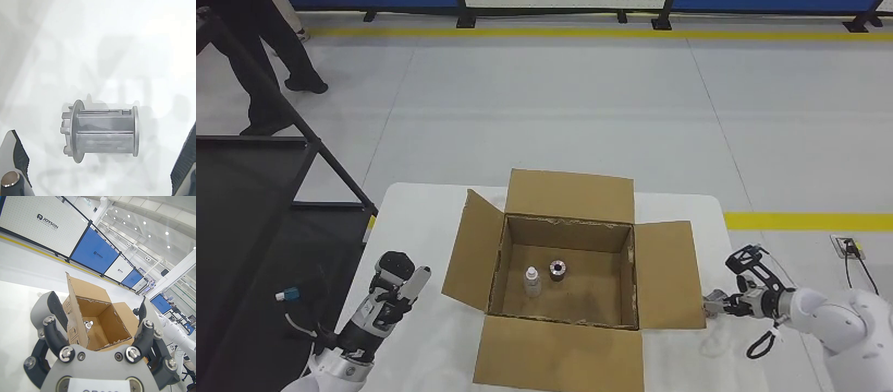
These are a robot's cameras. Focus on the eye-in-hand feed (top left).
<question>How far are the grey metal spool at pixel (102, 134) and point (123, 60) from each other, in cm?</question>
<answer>About 8.0 cm.</answer>
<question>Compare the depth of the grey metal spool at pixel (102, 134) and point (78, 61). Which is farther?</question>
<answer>Point (78, 61).</answer>
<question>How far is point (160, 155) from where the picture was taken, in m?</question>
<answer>0.173 m, roughly.</answer>
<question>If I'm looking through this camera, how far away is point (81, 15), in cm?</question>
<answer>It's 18.6 cm away.</answer>
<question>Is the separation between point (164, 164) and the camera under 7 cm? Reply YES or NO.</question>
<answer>NO.</answer>
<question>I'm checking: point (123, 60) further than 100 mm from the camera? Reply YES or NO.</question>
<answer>YES.</answer>
